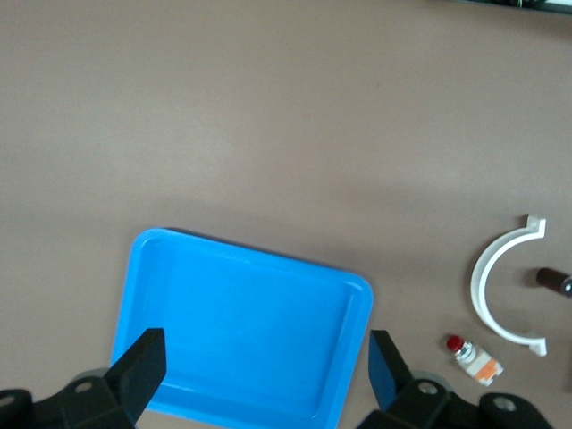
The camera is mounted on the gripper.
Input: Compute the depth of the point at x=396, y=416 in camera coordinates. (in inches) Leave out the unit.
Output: 3.4
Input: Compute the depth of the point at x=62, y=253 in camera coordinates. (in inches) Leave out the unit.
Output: 19.4
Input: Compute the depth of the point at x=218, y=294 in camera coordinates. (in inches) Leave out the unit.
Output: 19.6
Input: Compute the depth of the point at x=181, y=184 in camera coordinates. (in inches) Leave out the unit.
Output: 18.9
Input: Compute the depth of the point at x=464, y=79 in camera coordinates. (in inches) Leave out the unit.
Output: 18.1
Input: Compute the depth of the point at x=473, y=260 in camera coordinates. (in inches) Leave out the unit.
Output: 19.4
